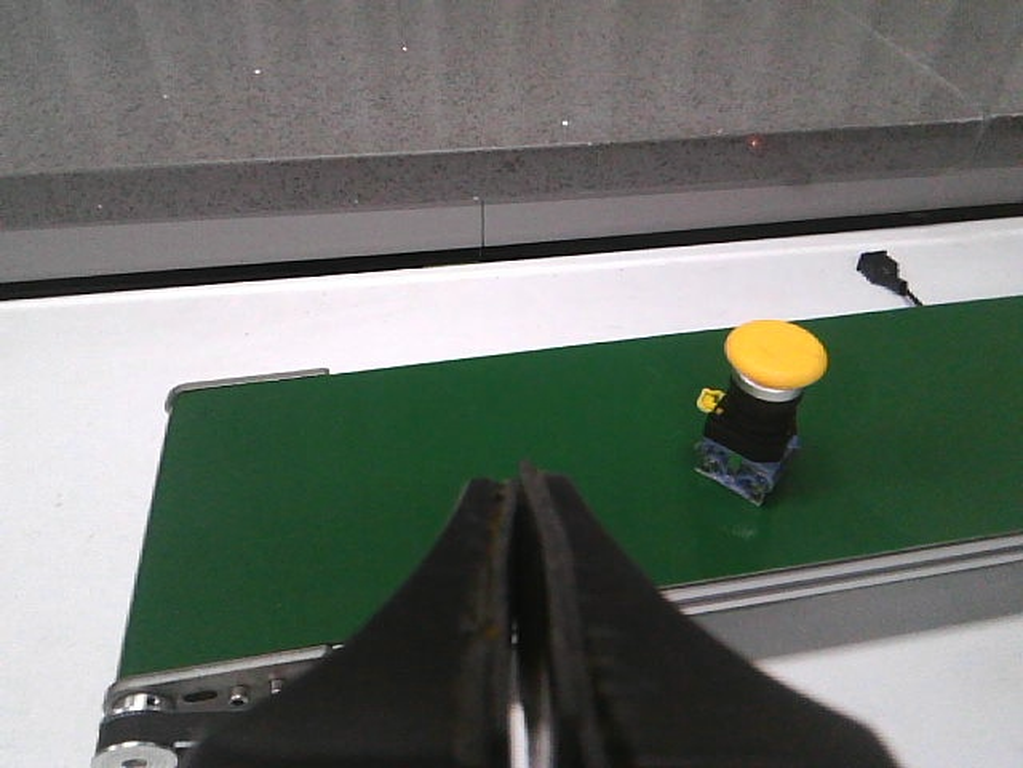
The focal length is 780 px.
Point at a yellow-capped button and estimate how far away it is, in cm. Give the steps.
Position in the image: (776, 352)
Edges: (726, 355), (827, 355)
Apparent span = 827 − 726 = 101 px
Physical span ≈ 3.8 cm
Depth = focal length × physical span / apparent span = 780 × 3.8 / 101 = 29.3 cm
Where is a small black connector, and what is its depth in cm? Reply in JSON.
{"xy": [875, 264], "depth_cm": 58.1}
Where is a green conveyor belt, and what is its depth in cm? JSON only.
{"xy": [307, 492], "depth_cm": 35.0}
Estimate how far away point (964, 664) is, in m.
0.361
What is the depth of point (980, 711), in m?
0.344
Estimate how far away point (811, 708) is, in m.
0.062
